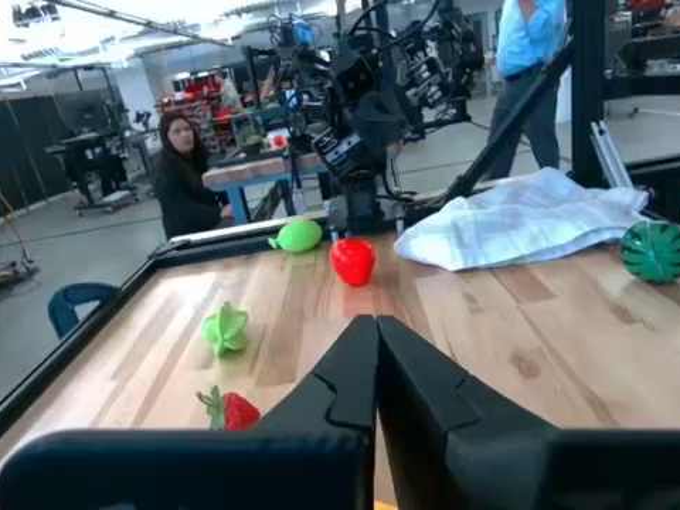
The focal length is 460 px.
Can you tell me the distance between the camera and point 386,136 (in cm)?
59.7

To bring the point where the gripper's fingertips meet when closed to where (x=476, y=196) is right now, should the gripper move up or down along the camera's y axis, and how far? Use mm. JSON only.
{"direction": "up", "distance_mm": 106}

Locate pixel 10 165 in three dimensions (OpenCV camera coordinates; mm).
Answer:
(-3121, -852, 4316)

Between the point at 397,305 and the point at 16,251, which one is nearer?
the point at 397,305

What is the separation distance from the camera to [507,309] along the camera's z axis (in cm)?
45.0

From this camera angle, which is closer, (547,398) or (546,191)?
(547,398)

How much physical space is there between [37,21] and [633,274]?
5.256 meters

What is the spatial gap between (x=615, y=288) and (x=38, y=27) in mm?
5247

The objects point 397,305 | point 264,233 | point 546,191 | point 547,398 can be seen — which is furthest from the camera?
point 264,233

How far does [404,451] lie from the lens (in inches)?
3.13

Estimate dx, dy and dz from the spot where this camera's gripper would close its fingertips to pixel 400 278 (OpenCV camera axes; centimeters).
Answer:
(6.3, 0.9, 45.3)

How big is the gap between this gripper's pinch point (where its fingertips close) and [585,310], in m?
0.383

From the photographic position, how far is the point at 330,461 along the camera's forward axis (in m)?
0.035

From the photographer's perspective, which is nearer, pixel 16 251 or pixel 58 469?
pixel 58 469

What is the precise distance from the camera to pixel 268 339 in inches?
18.92

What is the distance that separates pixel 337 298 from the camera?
0.541 m

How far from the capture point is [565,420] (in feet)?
1.009

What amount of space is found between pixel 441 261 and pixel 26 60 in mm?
5082

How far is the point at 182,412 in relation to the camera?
0.389 metres

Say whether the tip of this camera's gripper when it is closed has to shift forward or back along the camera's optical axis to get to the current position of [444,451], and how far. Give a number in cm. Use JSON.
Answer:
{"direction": "back", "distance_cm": 4.8}

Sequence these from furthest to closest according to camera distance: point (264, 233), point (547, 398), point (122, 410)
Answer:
point (264, 233) > point (122, 410) > point (547, 398)

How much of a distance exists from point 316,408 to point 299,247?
2.142 ft

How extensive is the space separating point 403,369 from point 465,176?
2.274ft

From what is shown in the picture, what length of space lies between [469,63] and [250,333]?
41.4cm

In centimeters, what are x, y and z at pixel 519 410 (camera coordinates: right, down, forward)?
(2.5, 2.2, 6.4)

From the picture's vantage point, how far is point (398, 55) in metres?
0.567

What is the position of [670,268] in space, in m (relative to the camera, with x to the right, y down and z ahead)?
(0.311, 0.013, 0.426)
